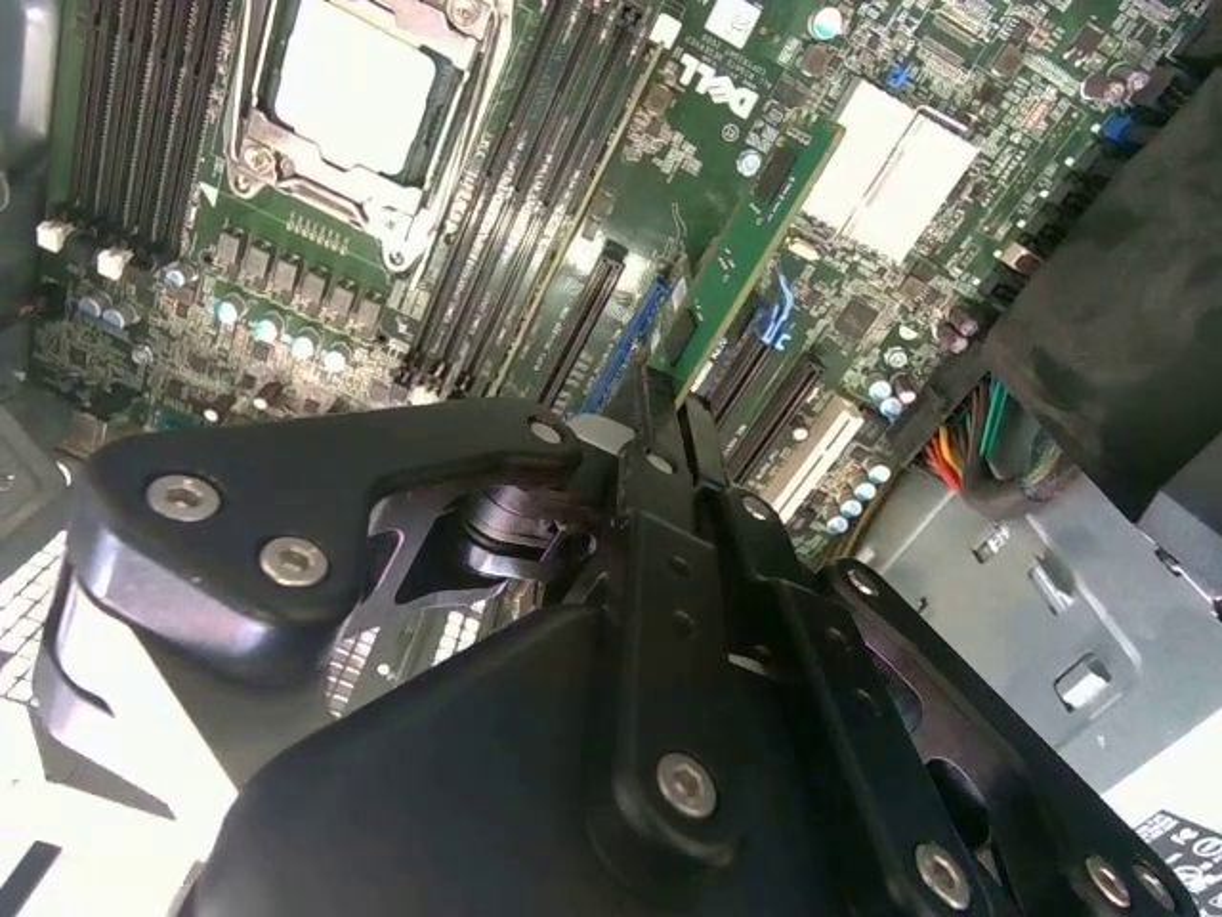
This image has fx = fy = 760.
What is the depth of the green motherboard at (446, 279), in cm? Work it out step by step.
Real span ≈ 34.1 cm
Opposite edges: (44, 279), (993, 279)
Apparent span = 993 - 44 = 949 px
Distance from the camera = focal length * real span / apparent span = 760 * 34.1 / 949 = 27.3 cm
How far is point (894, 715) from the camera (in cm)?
8.6
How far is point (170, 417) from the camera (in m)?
0.30
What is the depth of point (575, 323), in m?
0.27
